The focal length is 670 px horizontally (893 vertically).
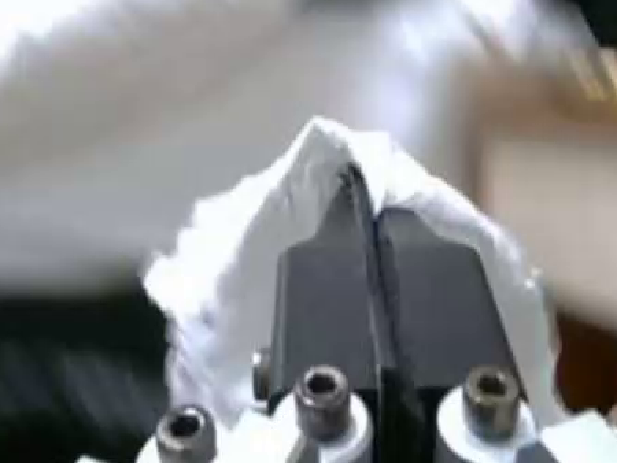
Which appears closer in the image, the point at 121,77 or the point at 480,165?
the point at 121,77

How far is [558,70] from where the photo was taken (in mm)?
896

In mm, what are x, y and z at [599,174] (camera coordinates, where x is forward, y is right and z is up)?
(720, 317, 46)

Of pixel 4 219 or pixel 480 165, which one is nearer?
pixel 4 219

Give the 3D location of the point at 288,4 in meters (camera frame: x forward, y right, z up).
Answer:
(0.708, -0.021, 0.180)

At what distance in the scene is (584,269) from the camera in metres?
0.749

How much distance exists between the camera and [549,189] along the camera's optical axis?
2.588 ft

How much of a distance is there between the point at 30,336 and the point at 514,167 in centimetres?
57.7

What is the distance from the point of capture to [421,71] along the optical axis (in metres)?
0.807

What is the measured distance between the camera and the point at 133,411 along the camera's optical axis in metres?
0.689

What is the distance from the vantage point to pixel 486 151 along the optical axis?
2.771ft

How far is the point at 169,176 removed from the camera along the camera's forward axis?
670 millimetres

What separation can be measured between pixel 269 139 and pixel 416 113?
19.3 centimetres

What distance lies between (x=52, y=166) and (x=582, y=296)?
1.876 feet

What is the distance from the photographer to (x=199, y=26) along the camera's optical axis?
65.2cm

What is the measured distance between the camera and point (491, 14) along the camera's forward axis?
913 millimetres

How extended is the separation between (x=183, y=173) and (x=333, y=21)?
217 mm

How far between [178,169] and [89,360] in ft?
0.552

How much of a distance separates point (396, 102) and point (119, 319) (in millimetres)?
368

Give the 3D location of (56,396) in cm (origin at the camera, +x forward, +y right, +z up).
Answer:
(65.6, -24.7, -12.2)
